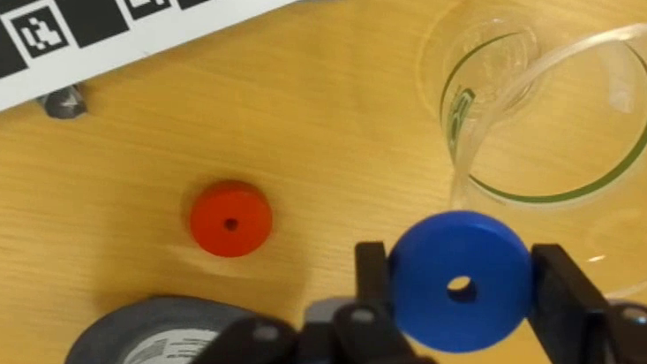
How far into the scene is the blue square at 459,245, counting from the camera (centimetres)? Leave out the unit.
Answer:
16.0
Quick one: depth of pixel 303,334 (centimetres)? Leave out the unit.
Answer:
12.6
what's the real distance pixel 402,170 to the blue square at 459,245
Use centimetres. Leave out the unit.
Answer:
14.8
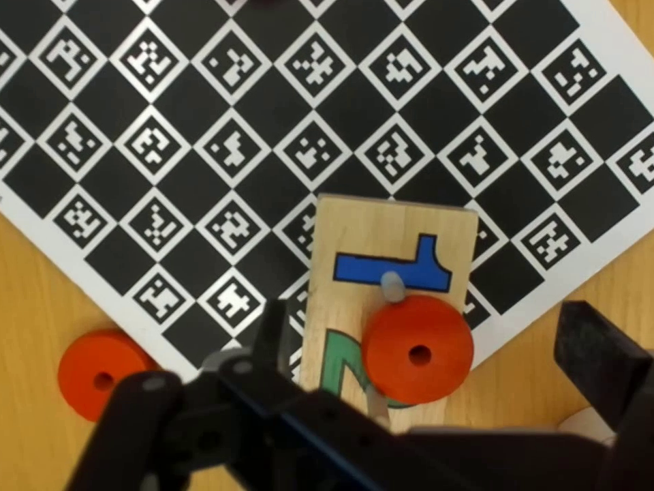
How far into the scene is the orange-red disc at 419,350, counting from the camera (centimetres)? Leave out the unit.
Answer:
16.7
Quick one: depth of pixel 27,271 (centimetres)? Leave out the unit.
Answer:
19.5
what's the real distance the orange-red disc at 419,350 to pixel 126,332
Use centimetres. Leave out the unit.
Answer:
11.1
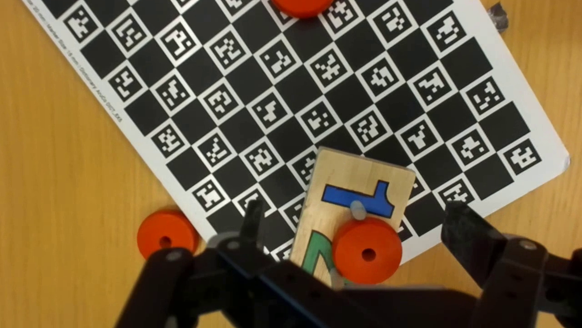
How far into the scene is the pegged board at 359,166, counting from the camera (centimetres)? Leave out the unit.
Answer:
17.6
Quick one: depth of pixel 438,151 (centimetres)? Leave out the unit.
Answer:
18.5
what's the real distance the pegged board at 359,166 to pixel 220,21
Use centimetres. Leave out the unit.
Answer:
10.9
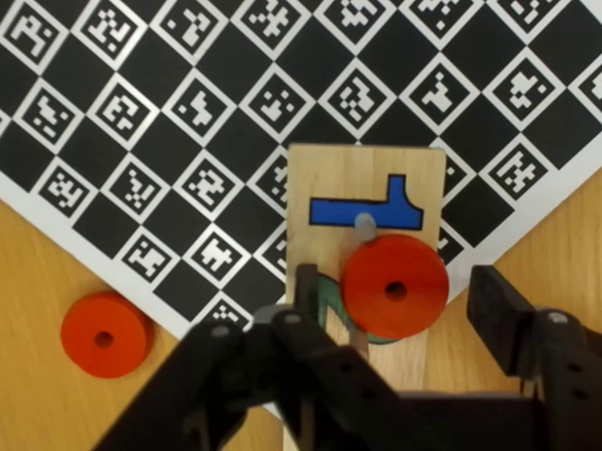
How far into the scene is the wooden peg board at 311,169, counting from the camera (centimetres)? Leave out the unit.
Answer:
15.4
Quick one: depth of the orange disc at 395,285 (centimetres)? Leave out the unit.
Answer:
15.9
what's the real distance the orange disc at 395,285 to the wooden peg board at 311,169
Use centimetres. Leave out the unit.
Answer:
4.9
